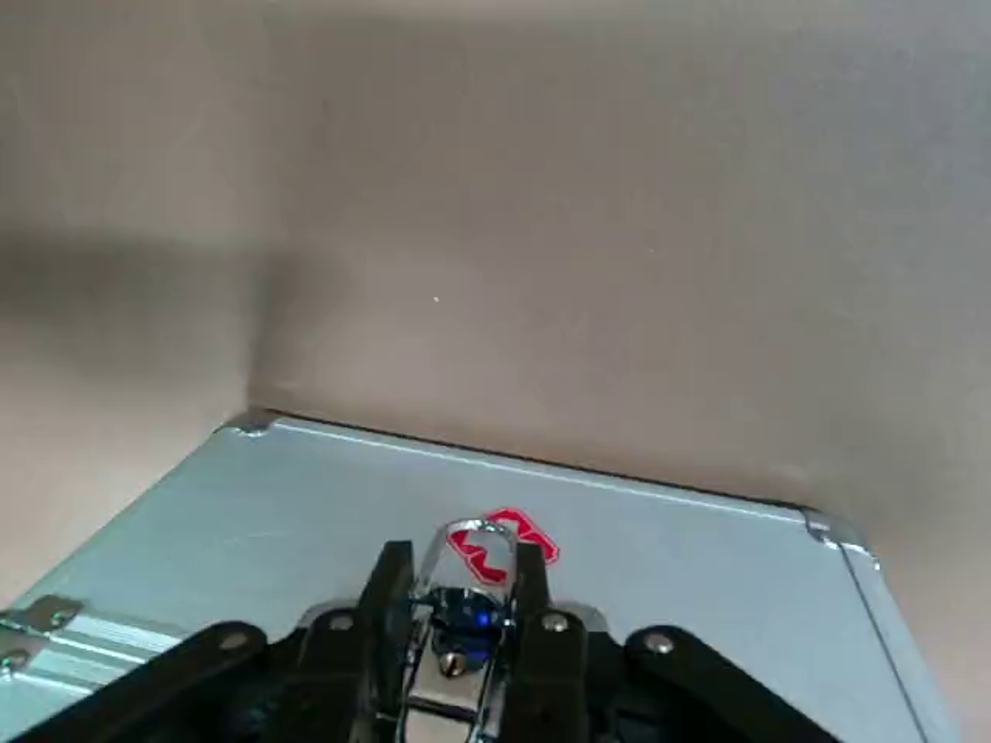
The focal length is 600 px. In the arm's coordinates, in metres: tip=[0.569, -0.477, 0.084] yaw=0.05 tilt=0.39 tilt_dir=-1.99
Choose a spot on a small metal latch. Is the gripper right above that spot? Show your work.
Small metal latch: pixel (463, 576)
Where the gripper would land: (466, 574)
Error right in the image ≈ -0.006 m
Error up in the image ≈ -0.017 m
Image right, in the arm's axes = (cos(yaw), sin(yaw)) = (cos(0.05), sin(0.05)) = (0.999, 0.050)
Image up, in the arm's axes = (-sin(yaw), cos(yaw)) = (-0.050, 0.999)
Move = error right × image right + error up × image up = -0.006 × (0.999, 0.050) + (-0.017) × (-0.050, 0.999) = (-0.005, -0.017) m
Goal = tip + move = (0.569, -0.477) + (-0.005, -0.017) = (0.564, -0.494) m
Distance to move = √((-0.005)² + (-0.017)²) = 0.018 m
Lined up (within 0.02 m)? 0.018 < 0.02, so yes
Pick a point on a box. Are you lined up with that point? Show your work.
Box: pixel (651, 542)
Where the gripper would land: (466, 574)
Error right in the image ≈ 0.050 m
Error up in the image ≈ -0.024 m (measured in the arm's xy plane; from this camera angle, the point appears above the landing spot)
Image right, in the arm's axes = (cos(yaw), sin(yaw)) = (cos(0.05), sin(0.05)) = (0.999, 0.050)
Image up, in the arm's axes = (-sin(yaw), cos(yaw)) = (-0.050, 0.999)
Move = error right × image right + error up × image up = 0.050 × (0.999, 0.050) + (-0.024) × (-0.050, 0.999) = (0.051, -0.021) m
Goal = tip + move = (0.569, -0.477) + (0.051, -0.021) = (0.620, -0.498) m
Distance to move = √(0.051² + (-0.021)²) = 0.055 m
Lined up (within 0.02 m)? 0.055 ≥ 0.02, so no
